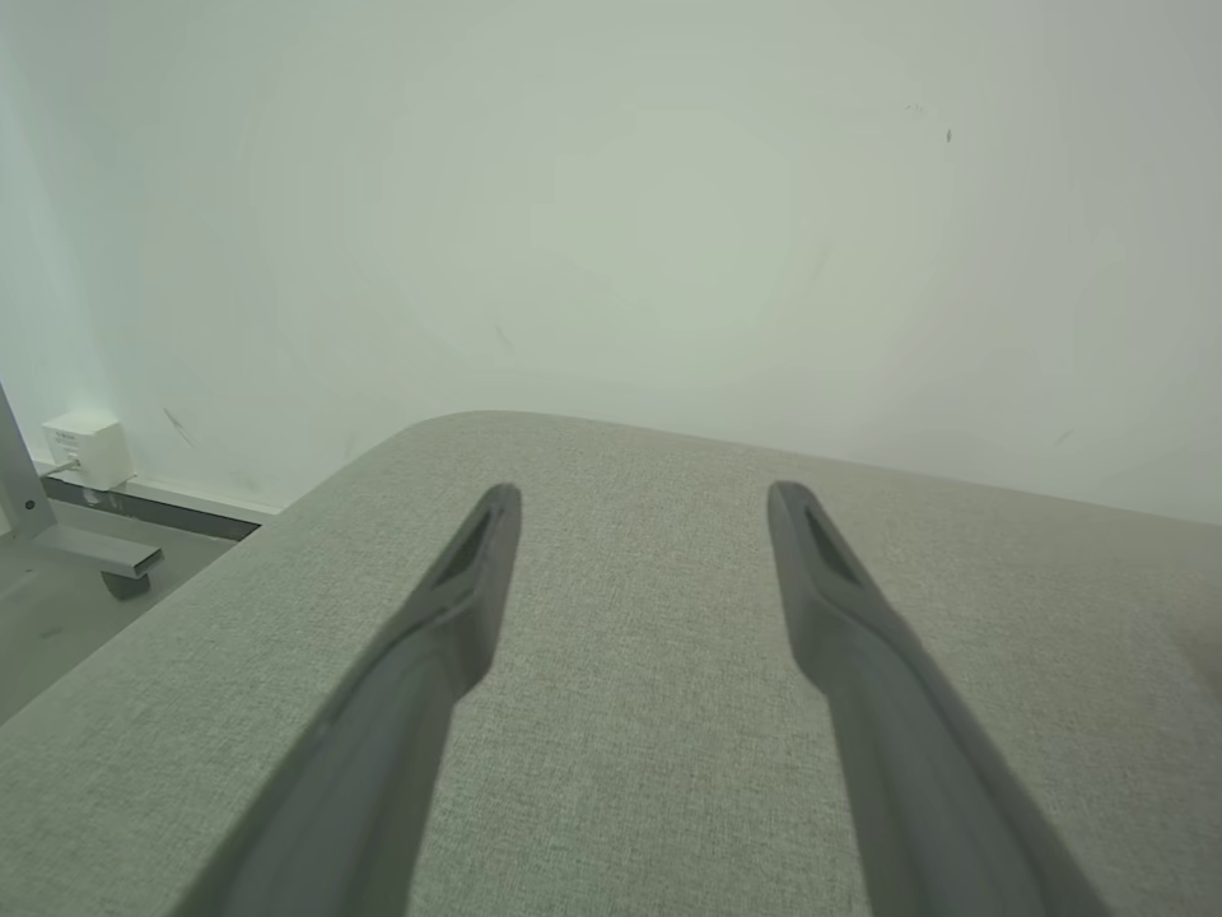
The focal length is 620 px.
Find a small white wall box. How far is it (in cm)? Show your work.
Position in the image: (88, 448)
Opposite edges: (77, 410), (103, 489)
Apparent size = sqrt((103 - 77)**2 + (489 - 410)**2) = 83 px
Real size ~ 11.6 cm
Depth = focal length * real size / apparent size = 620 * 11.6 / 83 = 86.7 cm
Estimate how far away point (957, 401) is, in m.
0.602
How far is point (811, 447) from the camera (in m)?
0.652
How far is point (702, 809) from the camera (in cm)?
21.9
